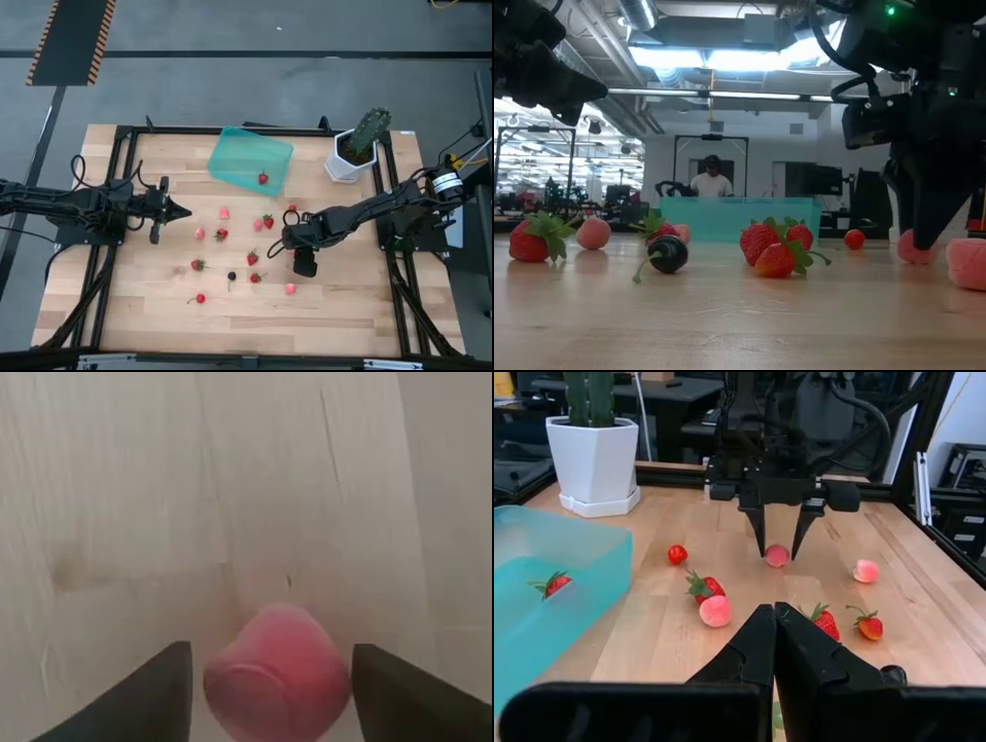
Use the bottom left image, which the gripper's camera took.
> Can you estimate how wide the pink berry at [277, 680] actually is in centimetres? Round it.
3 cm
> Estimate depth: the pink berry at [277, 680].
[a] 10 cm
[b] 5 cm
[a] 10 cm
